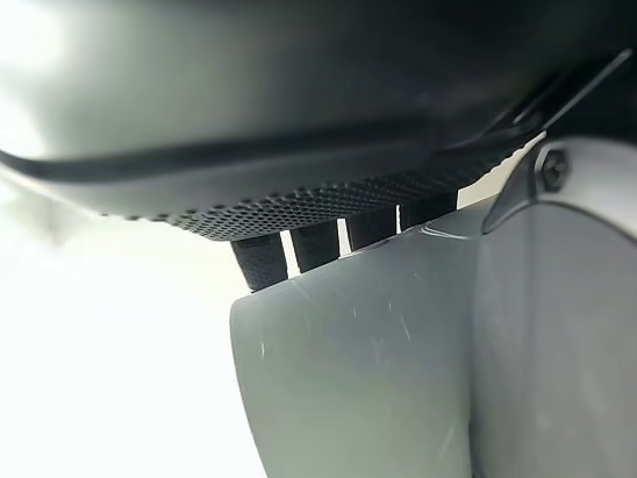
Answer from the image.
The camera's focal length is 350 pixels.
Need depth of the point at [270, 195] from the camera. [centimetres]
Close to 8.6 cm.
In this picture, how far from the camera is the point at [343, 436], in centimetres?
Approximately 7.6 cm.
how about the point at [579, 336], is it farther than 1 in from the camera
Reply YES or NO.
YES
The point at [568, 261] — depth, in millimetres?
80 mm from the camera.
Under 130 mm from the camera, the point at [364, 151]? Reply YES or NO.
YES
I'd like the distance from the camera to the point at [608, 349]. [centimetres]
7.4 cm, roughly.
